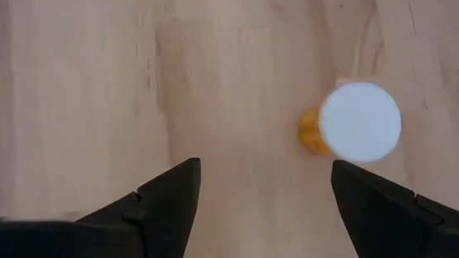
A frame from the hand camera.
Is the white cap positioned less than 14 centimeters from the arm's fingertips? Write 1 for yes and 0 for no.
1
